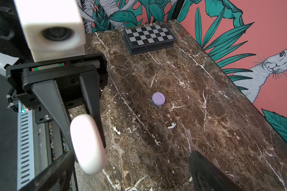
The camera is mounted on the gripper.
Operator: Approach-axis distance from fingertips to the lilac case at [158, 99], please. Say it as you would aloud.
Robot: Thirty-one centimetres.
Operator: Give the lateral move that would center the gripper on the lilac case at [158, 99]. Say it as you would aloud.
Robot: Right eleven centimetres.
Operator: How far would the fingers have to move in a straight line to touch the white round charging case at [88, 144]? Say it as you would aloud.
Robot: Three centimetres.
